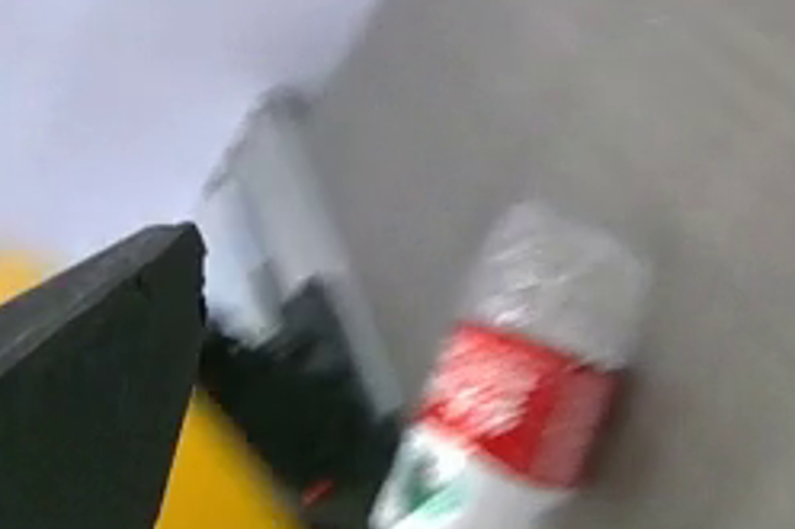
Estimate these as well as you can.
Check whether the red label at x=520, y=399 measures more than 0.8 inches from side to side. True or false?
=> true
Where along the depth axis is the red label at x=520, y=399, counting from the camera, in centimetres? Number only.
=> 43.1
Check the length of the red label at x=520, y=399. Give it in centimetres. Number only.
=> 6.0
